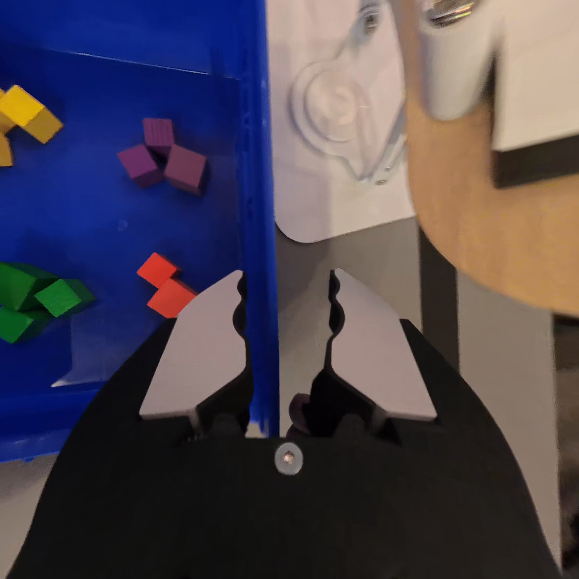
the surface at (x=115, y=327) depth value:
19.5 centimeters
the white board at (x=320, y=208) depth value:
23.0 centimeters
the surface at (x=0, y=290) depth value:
15.7 centimeters
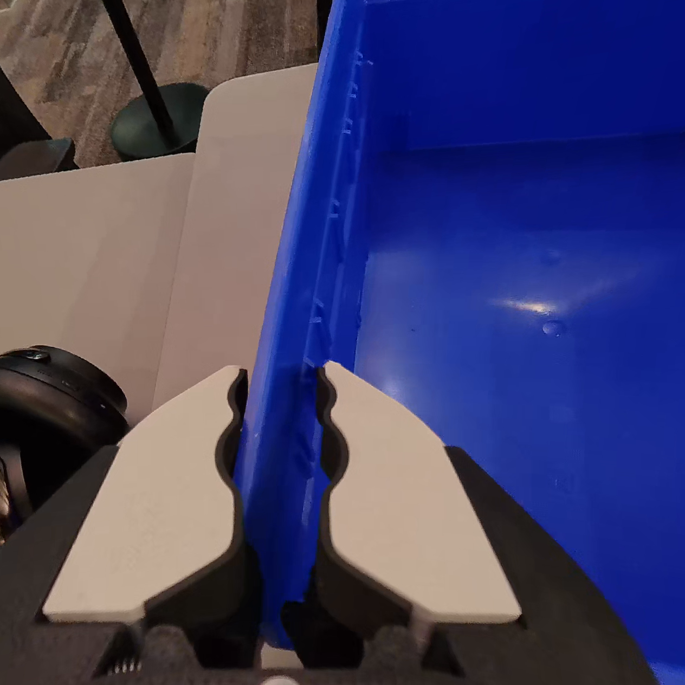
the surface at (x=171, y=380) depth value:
22.6 centimeters
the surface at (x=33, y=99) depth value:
179.7 centimeters
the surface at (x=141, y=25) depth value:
200.6 centimeters
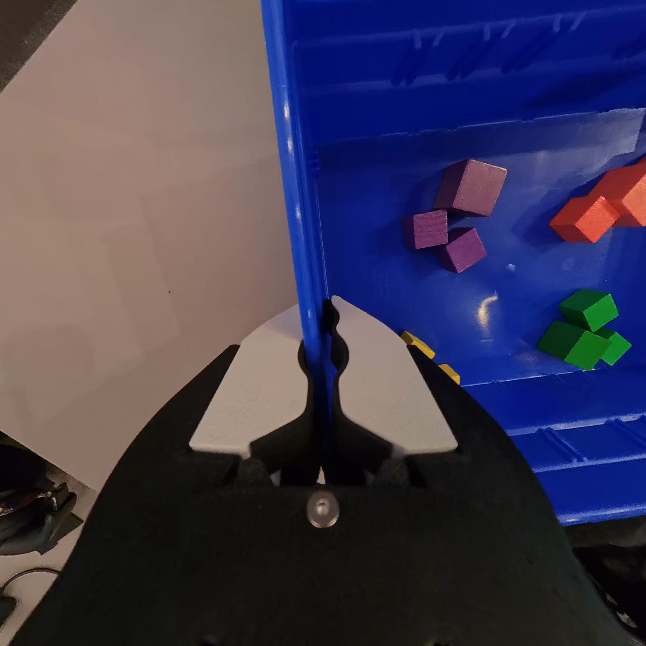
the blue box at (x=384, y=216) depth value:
16.9 centimeters
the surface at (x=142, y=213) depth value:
16.9 centimeters
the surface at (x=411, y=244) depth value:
16.6 centimeters
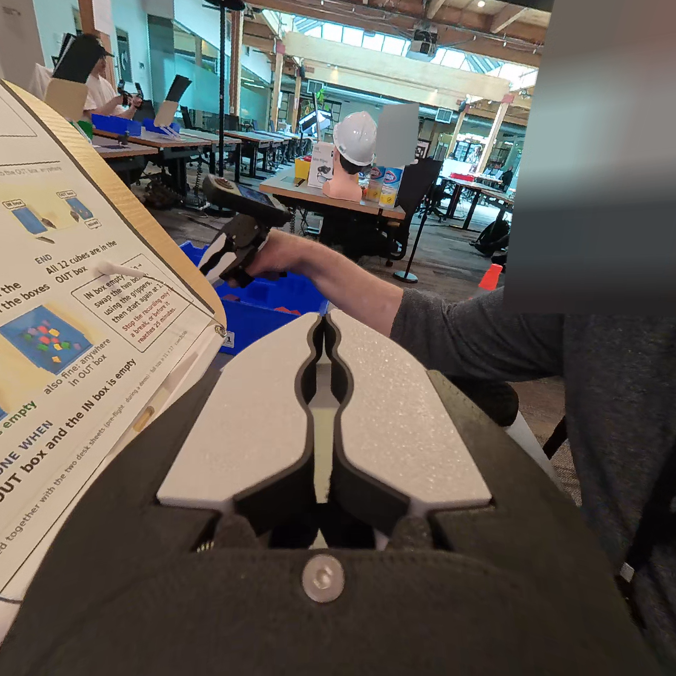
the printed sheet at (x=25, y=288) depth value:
17.5 centimeters
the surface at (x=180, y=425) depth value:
7.6 centimeters
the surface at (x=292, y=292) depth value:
68.1 centimeters
